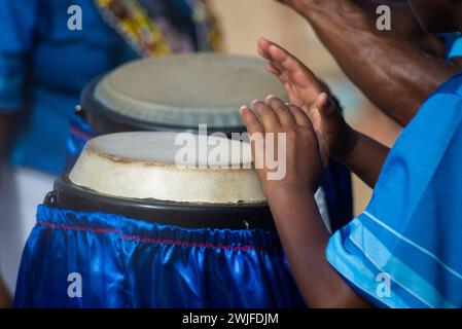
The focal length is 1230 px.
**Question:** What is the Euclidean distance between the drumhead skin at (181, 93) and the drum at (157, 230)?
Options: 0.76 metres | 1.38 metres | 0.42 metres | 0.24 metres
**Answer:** 0.42 metres

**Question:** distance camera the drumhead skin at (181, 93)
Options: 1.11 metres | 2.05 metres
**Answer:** 2.05 metres

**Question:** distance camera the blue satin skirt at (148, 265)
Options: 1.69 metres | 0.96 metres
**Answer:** 1.69 metres

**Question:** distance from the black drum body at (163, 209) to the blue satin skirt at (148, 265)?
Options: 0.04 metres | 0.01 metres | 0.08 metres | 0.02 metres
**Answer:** 0.08 metres

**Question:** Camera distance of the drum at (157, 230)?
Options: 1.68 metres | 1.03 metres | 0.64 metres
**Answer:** 1.68 metres

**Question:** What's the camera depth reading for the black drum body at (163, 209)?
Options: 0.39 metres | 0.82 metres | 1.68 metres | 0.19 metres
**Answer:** 1.68 metres

